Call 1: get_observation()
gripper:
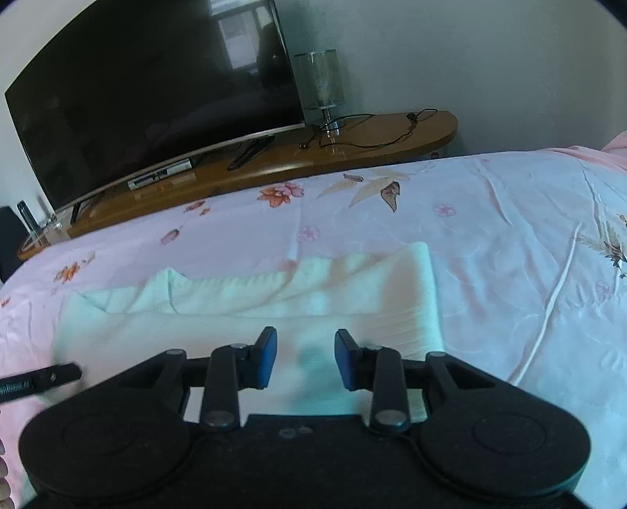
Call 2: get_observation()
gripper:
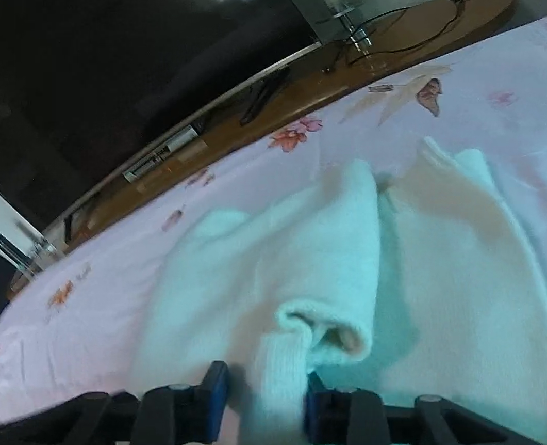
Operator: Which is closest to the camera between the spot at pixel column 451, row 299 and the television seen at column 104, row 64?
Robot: spot at pixel column 451, row 299
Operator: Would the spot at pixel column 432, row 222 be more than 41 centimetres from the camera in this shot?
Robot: no
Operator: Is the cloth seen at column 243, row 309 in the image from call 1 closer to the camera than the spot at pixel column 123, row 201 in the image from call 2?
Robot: yes
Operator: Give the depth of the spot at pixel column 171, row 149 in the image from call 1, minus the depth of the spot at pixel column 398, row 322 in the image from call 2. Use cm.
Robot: 67.2
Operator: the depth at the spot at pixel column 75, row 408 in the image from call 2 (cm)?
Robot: 7.3
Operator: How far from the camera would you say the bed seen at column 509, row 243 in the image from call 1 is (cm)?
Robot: 23.8
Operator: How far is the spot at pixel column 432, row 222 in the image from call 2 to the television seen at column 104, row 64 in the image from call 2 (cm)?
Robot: 93.9
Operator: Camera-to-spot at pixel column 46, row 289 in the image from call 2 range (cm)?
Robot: 58.1
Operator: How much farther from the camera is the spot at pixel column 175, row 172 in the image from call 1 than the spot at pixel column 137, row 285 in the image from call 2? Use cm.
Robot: 52.3
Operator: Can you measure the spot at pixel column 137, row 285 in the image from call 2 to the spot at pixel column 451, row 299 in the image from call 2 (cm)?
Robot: 31.1
